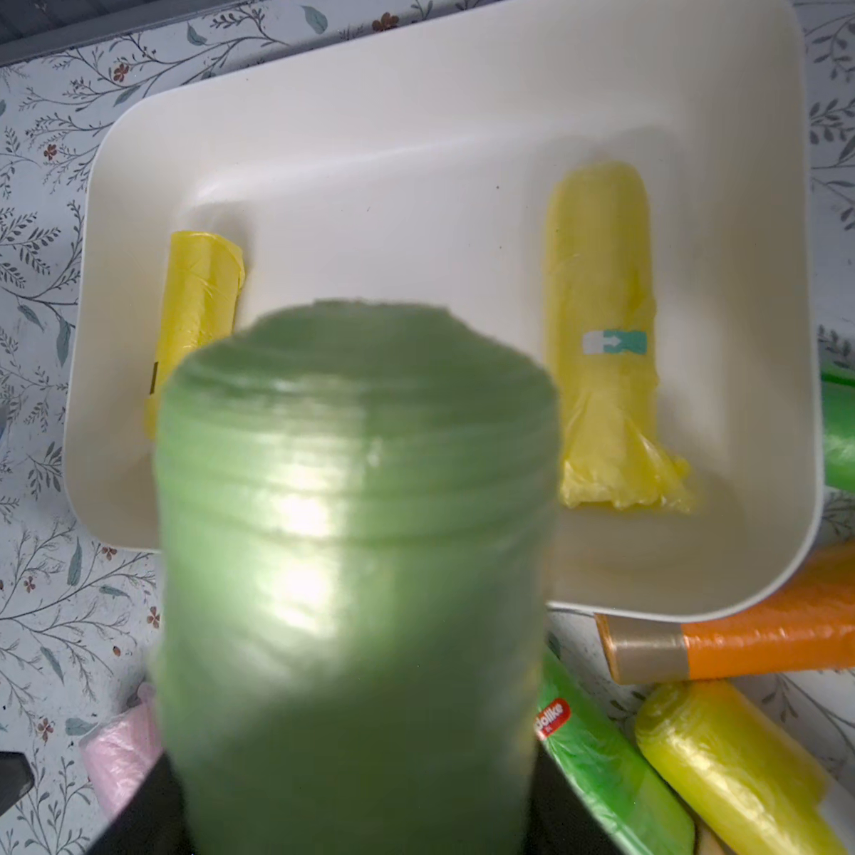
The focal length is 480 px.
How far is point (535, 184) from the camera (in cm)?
28.1
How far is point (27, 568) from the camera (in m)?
0.391
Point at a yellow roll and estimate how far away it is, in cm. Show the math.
Position in the image: (599, 280)
Endpoints: (593, 166), (627, 507)
Size in pixels = √((627 − 593)² + (507 − 166)²) = 343 px
Physical size ≈ 15.1 cm
Depth = focal length × physical size / size in pixels = 480 × 15.1 / 343 = 21.1 cm
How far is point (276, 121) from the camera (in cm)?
29.8
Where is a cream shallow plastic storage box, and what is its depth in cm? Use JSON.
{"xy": [376, 158], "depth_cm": 31.6}
